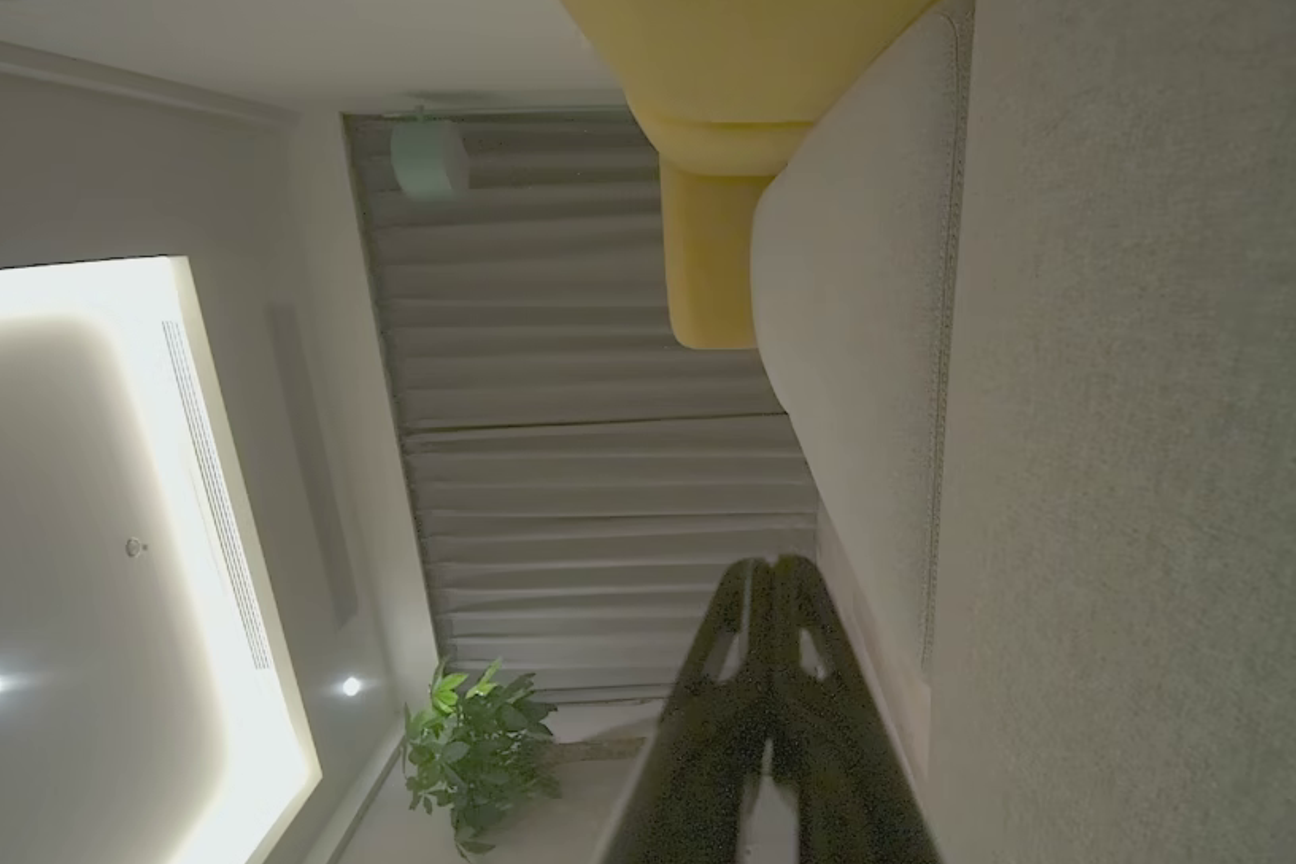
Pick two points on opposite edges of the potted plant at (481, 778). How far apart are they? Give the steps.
Real size ≈ 77.8 cm
Opposite edges: (475, 675), (486, 851)
Apparent size = √((486 − 475)² + (851 − 675)²) = 176 px
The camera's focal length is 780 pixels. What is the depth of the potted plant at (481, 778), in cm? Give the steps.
Distance from the camera = focal length × real size / apparent size = 780 × 77.8 / 176 = 344.8 cm
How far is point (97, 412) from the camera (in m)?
2.416
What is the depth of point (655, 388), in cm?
377.6
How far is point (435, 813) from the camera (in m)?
3.620
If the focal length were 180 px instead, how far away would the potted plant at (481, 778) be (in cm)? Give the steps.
Distance from the camera = focal length × real size / apparent size = 180 × 77.8 / 176 = 79.6 cm
